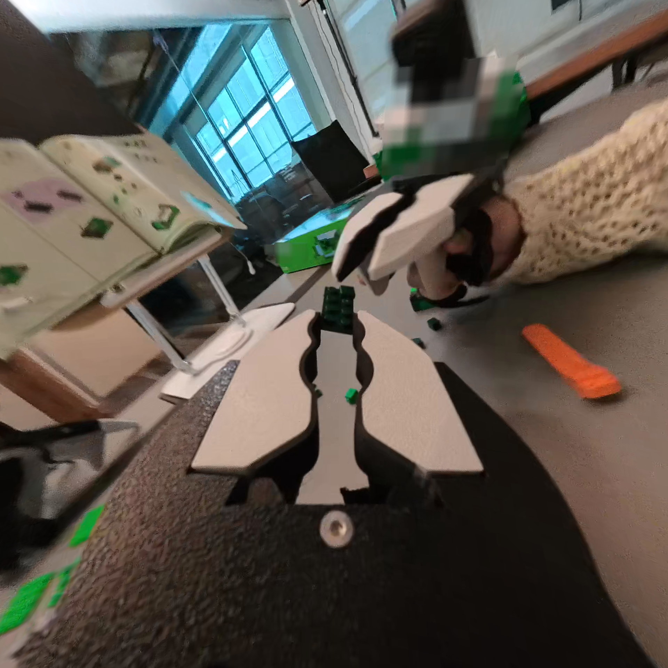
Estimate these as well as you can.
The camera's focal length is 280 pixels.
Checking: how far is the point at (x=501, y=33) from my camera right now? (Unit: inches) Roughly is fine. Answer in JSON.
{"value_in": 115}

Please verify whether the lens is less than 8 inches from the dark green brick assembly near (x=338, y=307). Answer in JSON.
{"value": true}

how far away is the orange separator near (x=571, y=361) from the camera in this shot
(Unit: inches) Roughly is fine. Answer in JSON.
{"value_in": 7}

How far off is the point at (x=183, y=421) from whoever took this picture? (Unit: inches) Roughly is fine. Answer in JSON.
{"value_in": 3}

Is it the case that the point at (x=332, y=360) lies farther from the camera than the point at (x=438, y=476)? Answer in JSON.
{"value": true}

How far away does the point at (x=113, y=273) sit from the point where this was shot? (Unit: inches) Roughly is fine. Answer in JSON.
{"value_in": 13}

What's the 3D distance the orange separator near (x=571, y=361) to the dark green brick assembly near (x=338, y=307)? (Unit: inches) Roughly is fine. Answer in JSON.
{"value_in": 6}

